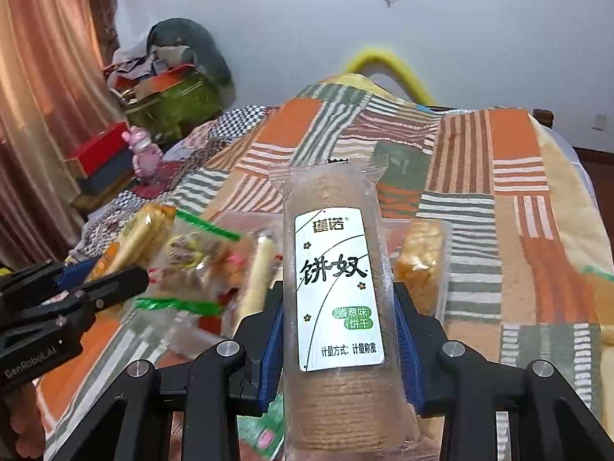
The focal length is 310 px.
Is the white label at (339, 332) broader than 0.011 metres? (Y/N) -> Y
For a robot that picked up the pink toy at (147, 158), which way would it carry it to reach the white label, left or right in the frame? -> Right
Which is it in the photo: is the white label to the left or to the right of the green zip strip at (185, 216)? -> Right
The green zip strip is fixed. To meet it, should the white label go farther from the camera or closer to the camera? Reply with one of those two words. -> Farther
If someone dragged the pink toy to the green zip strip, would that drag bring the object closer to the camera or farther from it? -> Closer
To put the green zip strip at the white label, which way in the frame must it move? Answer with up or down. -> Down
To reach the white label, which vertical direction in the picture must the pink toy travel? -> Down
